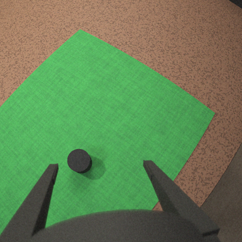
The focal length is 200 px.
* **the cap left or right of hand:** left
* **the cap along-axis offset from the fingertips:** 16.1cm
